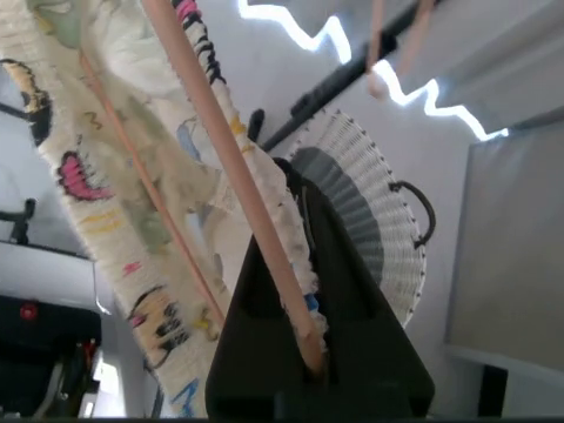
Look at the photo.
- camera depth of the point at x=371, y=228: 0.97 metres
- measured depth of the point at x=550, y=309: 1.14 metres
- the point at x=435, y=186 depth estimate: 1.43 metres
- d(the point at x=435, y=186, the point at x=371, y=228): 0.59 metres
